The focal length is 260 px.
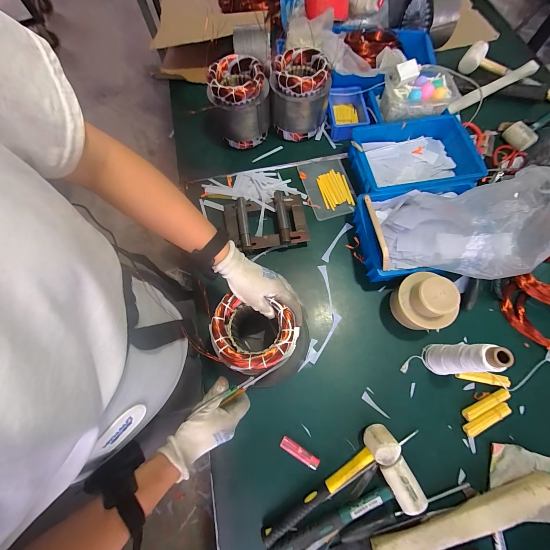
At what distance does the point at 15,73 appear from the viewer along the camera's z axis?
215 millimetres

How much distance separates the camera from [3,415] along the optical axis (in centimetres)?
16.4

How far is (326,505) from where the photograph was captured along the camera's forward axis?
0.47m

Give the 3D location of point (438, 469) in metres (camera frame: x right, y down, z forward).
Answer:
(0.307, 0.365, 0.486)

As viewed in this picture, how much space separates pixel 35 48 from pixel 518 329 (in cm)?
90.1

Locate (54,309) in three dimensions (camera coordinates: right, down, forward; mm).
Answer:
(-171, 27, 201)

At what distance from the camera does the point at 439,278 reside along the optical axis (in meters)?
0.48

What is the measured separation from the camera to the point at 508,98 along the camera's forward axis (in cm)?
78.5

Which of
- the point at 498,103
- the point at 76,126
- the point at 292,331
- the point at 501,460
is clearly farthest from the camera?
the point at 498,103

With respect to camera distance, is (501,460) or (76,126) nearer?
(76,126)

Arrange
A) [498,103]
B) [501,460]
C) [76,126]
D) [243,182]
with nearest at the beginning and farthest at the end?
[76,126] < [501,460] < [243,182] < [498,103]

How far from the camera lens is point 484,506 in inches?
17.17

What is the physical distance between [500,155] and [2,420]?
107.5 centimetres

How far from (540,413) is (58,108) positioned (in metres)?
0.89

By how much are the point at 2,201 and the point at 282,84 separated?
64.0 cm

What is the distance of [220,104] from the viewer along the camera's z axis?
2.075 feet

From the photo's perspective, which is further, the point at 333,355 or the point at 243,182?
the point at 243,182

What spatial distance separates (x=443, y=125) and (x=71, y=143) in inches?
31.44

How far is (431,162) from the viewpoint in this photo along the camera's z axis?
66.7 cm

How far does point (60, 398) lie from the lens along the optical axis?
0.658 ft

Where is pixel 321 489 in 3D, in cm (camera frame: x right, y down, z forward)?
(8.2, 38.2, 46.1)

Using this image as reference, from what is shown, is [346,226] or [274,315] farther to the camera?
[346,226]

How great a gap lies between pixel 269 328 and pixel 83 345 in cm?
37.8
